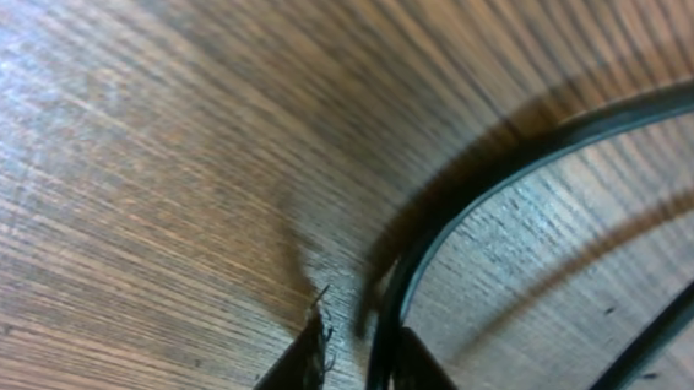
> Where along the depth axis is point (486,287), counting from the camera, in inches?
3.8 in
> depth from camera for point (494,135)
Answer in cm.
7.3 cm
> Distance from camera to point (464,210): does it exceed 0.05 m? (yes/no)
yes
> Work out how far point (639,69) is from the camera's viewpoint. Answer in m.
0.070 m
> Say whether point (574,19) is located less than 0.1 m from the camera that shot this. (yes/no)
yes
